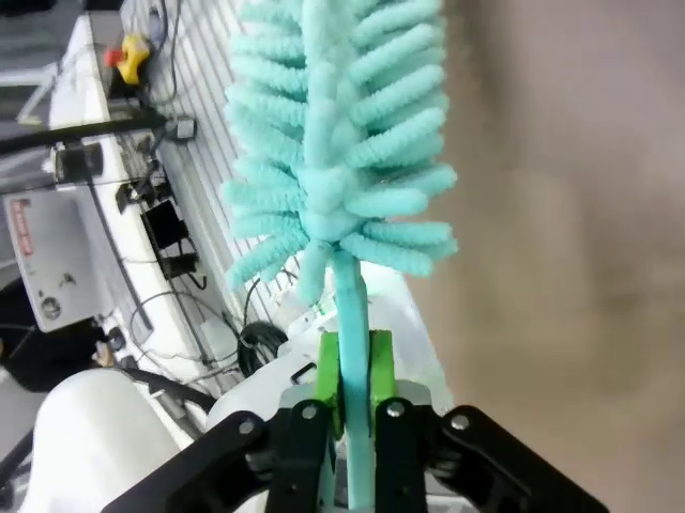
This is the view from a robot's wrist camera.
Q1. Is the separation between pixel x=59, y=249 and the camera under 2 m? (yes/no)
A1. yes

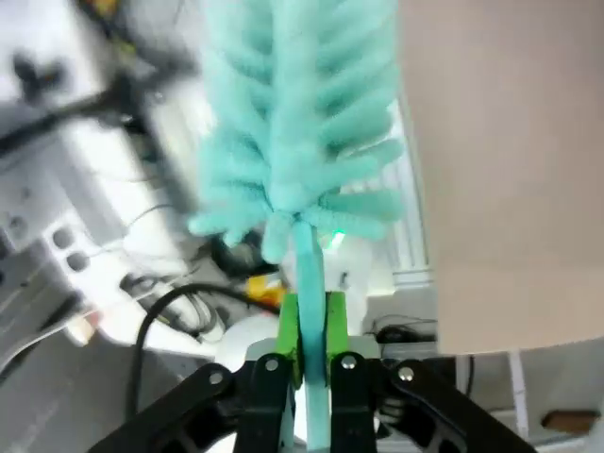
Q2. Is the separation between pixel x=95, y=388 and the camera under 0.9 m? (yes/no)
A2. no

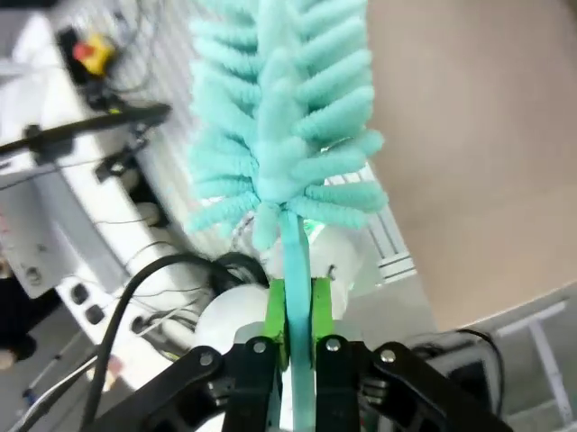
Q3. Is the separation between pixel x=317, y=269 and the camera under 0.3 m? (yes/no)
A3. no

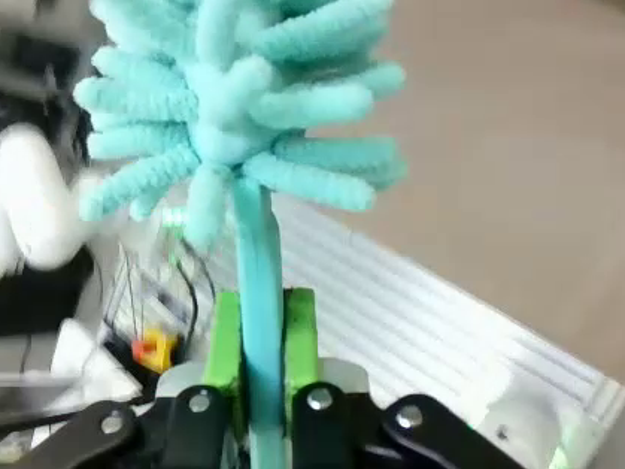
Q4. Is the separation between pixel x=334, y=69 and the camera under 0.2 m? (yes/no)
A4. yes

